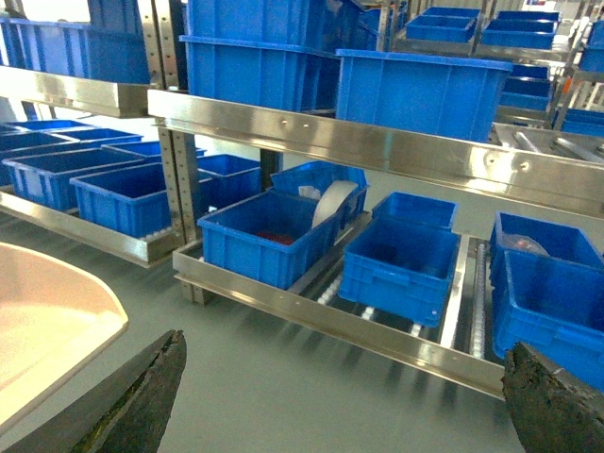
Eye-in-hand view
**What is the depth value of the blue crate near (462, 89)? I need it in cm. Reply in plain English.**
The blue crate near (462, 89) appears at a camera distance of 74.7 centimeters.

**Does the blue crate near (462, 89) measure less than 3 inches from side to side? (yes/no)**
No.

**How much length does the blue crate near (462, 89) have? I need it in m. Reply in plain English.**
In the real world, the longest dimension of the blue crate near (462, 89) is about 0.329 meters.

